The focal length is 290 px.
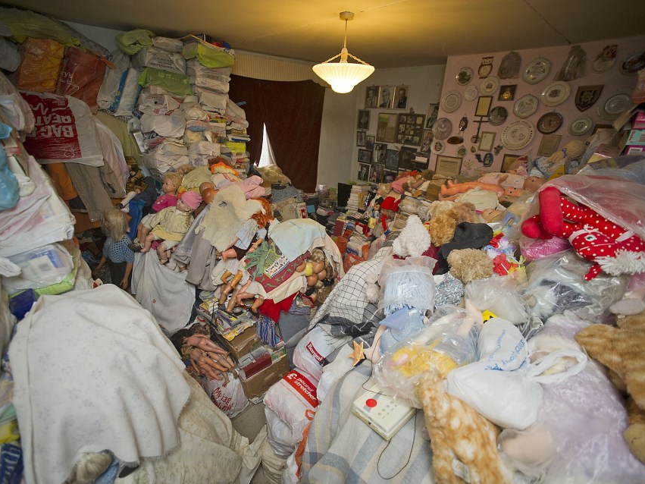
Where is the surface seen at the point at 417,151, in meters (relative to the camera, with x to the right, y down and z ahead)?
(1.58, -1.50, 4.89)

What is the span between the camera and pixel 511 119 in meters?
3.57

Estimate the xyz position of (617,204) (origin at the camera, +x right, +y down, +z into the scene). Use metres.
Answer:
(1.17, -0.15, 1.20)

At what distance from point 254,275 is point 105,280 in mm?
1851

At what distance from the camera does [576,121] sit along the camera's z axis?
10.3ft

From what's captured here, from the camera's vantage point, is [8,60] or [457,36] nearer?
[8,60]

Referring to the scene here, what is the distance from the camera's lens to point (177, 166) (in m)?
3.29

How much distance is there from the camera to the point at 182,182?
9.50 feet

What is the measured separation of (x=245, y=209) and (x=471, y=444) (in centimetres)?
194

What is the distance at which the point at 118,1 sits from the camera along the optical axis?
7.15 ft

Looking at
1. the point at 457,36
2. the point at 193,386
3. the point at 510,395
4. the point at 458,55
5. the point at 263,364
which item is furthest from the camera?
the point at 458,55

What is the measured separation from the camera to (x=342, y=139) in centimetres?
583

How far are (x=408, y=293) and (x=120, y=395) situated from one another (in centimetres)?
111

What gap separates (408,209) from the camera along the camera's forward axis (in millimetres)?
2987

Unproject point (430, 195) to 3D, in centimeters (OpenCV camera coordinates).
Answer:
(106, -46, 293)

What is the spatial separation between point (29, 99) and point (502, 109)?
474 cm

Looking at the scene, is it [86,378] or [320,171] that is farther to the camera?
[320,171]

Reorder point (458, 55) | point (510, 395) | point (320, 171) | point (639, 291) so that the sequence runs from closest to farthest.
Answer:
point (510, 395), point (639, 291), point (458, 55), point (320, 171)

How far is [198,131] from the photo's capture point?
11.2ft

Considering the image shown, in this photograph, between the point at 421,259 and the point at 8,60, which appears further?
the point at 8,60

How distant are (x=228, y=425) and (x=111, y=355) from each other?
0.87 m

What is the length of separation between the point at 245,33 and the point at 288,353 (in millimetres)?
3235

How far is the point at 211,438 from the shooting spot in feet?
4.48
